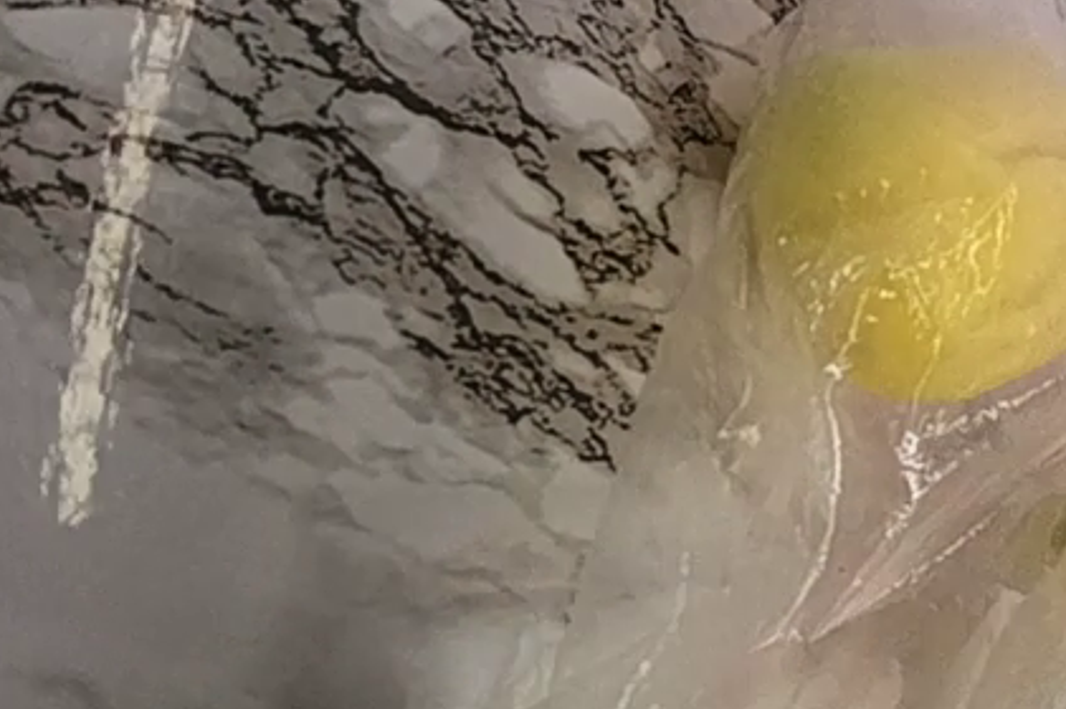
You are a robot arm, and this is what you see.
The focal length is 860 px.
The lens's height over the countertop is 85 mm.
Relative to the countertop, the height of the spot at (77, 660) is 0 mm.
